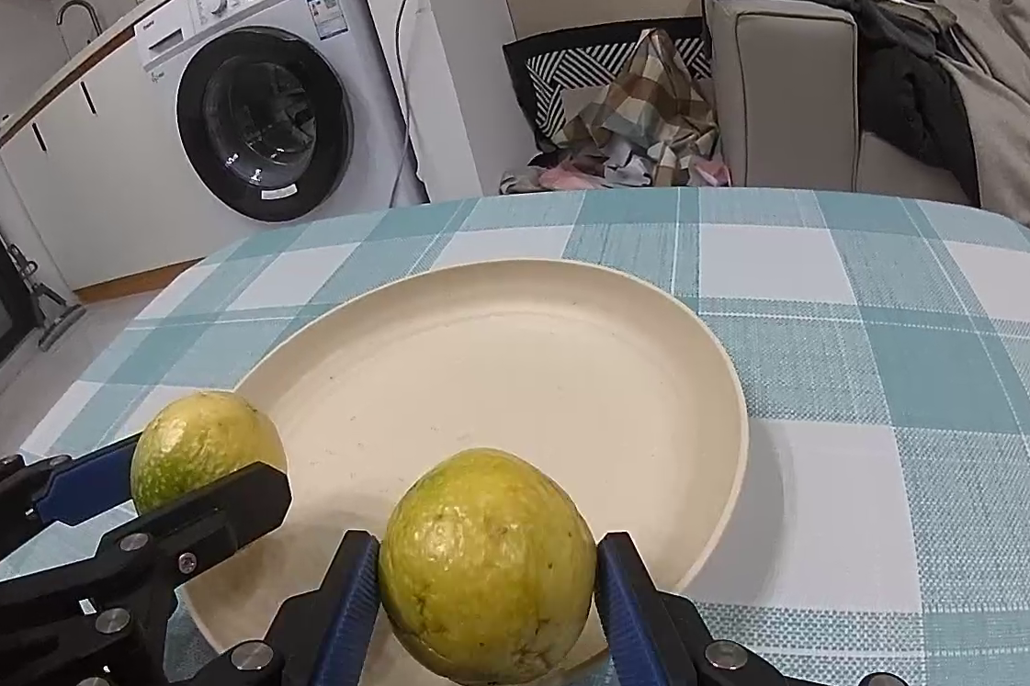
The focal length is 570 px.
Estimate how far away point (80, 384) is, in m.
0.35
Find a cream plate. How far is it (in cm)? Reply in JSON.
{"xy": [575, 366], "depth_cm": 21.5}
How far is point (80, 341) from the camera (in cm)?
164.6
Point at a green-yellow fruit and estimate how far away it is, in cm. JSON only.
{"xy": [488, 553], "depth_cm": 9.7}
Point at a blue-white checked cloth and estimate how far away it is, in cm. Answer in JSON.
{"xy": [967, 507], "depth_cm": 13.1}
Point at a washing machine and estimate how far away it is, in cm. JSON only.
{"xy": [238, 101], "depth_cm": 113.4}
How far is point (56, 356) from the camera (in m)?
1.62
